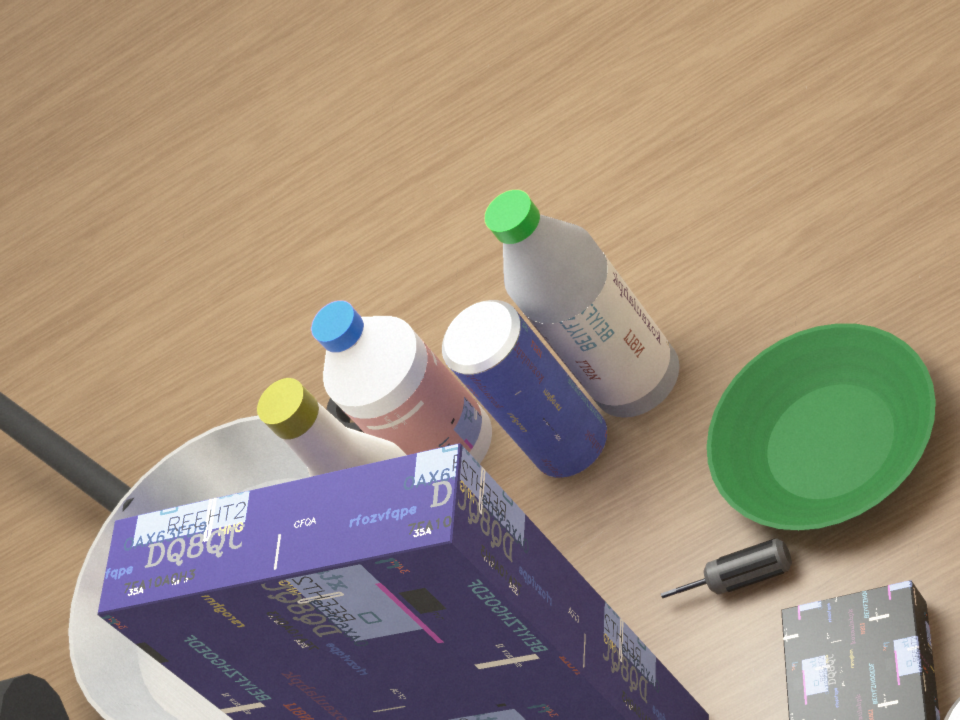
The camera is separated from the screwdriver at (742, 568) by 127 cm.
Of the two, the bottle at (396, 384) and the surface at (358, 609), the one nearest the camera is the surface at (358, 609).
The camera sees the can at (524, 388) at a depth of 132 cm.
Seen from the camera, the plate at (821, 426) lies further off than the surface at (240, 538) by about 25 cm.
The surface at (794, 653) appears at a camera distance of 121 cm.
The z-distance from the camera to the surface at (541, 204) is 154 cm.
